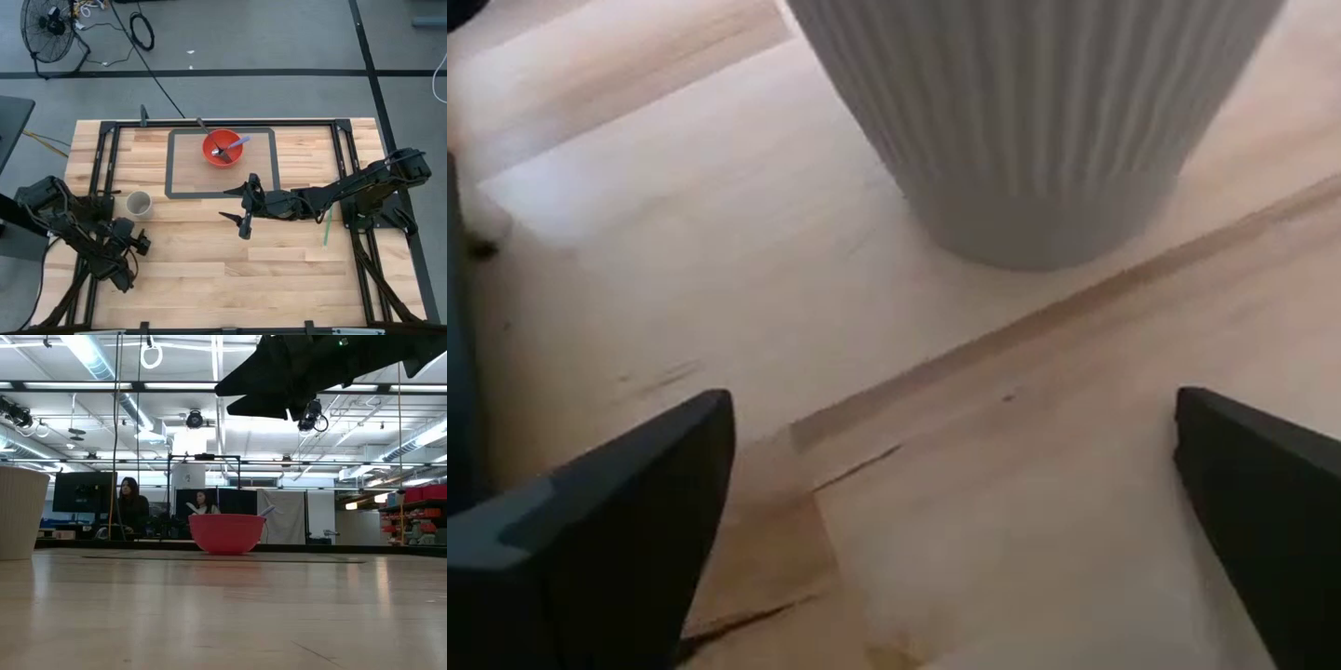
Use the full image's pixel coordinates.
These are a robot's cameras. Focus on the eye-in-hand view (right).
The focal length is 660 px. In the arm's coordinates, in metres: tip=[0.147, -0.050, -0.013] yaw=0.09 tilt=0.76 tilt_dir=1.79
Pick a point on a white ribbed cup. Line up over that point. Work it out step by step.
White ribbed cup: at (1037, 76)
Going straight down, the gripper lands at: (964, 437)
Gap right in the image ≈ 0.011 m
Gap up in the image ≈ 0.023 m
Image right, in the arm's axes = (cos(yaw), sin(yaw)) = (cos(0.09), sin(0.09)) = (0.996, 0.090)
Image up, in the arm's axes = (-sin(yaw), cos(yaw)) = (-0.090, 0.996)
Move = gap right × image right + gap up × image up = 0.011 × (0.996, 0.090) + 0.023 × (-0.090, 0.996) = (0.009, 0.024) m
Goal = tip + move = (0.147, -0.050) + (0.009, 0.024) = (0.156, -0.026) m
Distance to move = √(0.009² + 0.024²) = 0.026 m
Already lined up (within 0.02 m)? 0.026 ≥ 0.02, so no
